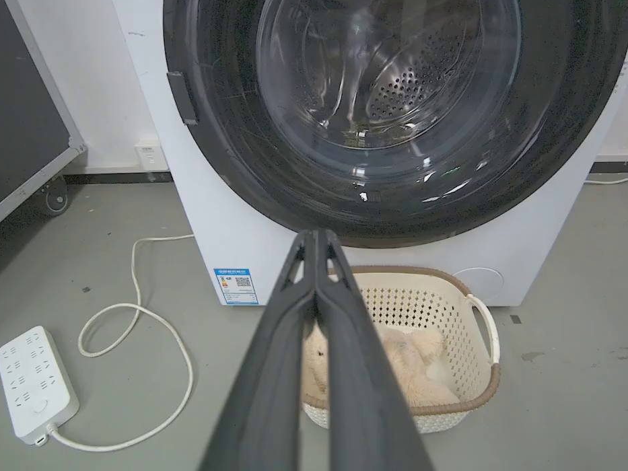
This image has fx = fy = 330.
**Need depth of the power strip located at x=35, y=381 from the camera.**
Roughly 59.0 cm from the viewpoint.

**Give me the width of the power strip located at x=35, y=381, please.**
I'd estimate 10.9 cm.

